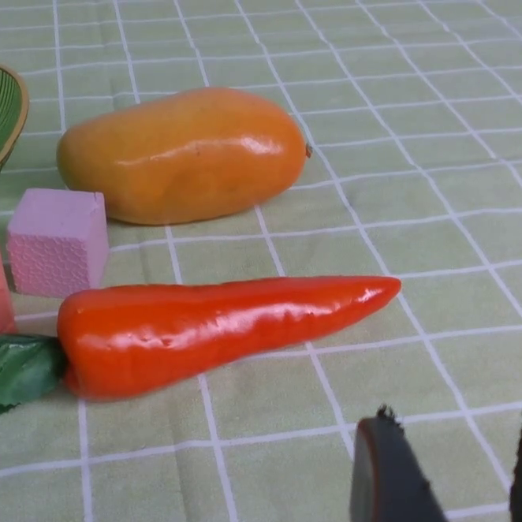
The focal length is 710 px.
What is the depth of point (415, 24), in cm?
55.0
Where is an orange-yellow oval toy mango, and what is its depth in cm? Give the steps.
Location: (188, 156)
Opposite edges: (166, 96), (202, 220)
Span in the image = sqrt((202 - 166)^2 + (220 - 96)^2) = 129 px
Physical span: about 6.4 cm
Distance = focal length * physical span / span in the image = 710 * 6.4 / 129 = 35.2 cm
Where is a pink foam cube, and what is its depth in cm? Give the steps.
Location: (58, 241)
Opposite edges: (57, 190), (57, 297)
Span in the image = 297 - 190 = 107 px
Physical span: about 4.8 cm
Distance = focal length * physical span / span in the image = 710 * 4.8 / 107 = 31.9 cm
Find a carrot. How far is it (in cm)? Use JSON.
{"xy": [146, 336], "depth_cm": 26.4}
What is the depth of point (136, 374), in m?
0.264
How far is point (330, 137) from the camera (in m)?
0.430
